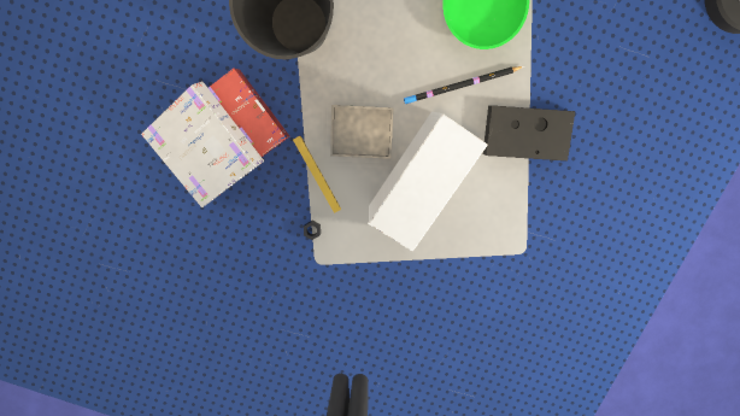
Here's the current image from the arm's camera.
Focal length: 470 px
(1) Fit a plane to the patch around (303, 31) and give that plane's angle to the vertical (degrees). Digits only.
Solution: 90
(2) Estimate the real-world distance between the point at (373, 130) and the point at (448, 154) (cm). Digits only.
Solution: 11.3
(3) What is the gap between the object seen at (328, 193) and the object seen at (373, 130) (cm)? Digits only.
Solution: 2.0
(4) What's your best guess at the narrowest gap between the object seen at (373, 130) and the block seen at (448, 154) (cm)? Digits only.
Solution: 1.0
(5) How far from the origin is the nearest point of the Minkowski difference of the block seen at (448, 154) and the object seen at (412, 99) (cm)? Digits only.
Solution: 1.6
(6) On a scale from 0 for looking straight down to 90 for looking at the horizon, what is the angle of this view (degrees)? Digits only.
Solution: 13
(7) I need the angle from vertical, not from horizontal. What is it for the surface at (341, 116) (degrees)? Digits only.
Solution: 90
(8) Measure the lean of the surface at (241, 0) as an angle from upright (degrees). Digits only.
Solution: 8
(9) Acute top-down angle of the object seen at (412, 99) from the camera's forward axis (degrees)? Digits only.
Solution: 74
